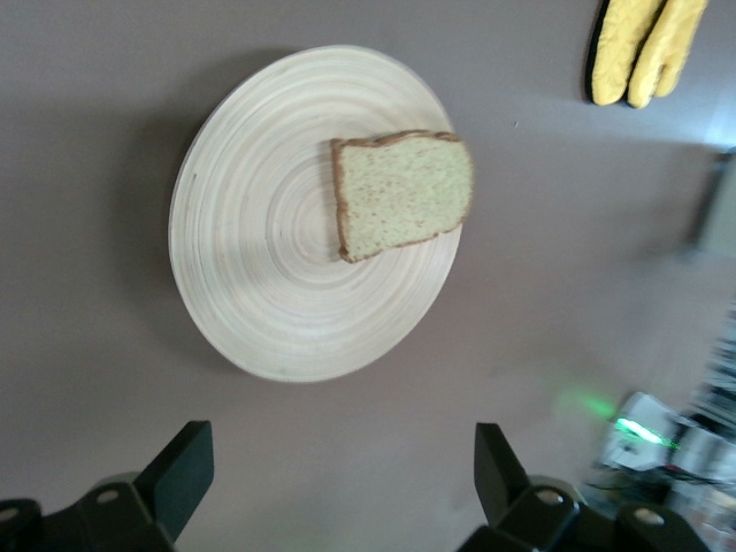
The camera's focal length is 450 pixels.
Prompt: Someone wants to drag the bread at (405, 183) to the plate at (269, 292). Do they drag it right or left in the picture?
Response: left

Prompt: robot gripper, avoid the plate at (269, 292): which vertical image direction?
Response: down

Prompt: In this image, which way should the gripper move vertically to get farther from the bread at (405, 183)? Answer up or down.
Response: down

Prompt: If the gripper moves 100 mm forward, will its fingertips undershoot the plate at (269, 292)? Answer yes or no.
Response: Yes.

